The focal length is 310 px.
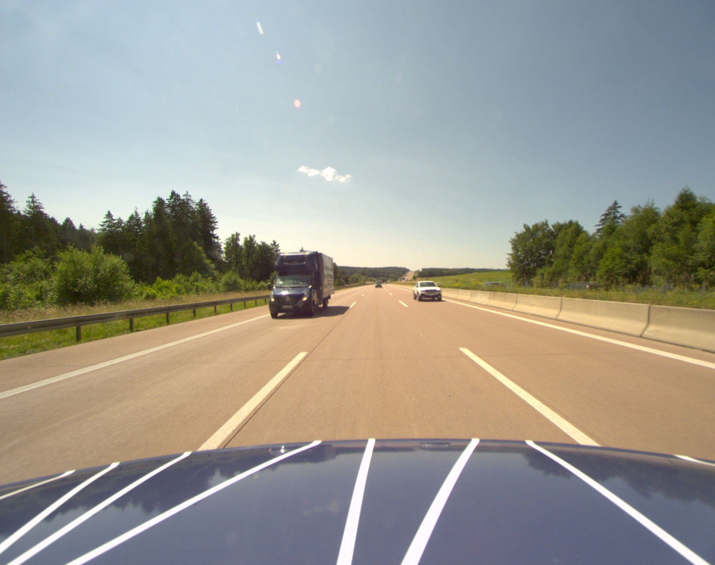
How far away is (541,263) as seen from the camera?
7395cm

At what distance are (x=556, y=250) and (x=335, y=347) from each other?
3208 inches

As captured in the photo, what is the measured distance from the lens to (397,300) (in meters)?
25.9

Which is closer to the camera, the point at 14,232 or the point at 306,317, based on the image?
the point at 306,317

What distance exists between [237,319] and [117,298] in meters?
21.8

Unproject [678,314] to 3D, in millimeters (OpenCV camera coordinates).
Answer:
(7214, 710, 6529)

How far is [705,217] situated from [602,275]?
1611 centimetres

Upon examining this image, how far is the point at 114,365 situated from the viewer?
6901mm

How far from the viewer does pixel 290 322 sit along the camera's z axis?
13.3m

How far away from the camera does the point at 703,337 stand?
5866mm

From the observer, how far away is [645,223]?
144 feet

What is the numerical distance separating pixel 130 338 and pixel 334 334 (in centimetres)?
692

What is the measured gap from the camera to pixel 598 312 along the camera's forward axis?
8783mm

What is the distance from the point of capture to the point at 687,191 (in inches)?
1543

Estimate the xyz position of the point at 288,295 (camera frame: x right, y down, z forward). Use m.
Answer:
(-3.10, 0.59, 14.13)

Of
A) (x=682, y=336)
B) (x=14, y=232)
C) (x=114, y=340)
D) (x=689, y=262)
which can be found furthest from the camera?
(x=14, y=232)

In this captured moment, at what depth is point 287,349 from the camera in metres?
7.91

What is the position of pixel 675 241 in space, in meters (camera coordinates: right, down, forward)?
(39.62, -5.11, 36.43)

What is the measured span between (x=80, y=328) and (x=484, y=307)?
57.1 feet

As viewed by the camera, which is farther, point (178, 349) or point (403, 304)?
point (403, 304)

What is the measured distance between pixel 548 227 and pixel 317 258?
264ft

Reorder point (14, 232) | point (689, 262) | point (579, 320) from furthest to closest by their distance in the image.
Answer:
point (14, 232) → point (689, 262) → point (579, 320)

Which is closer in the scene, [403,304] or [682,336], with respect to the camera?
[682,336]
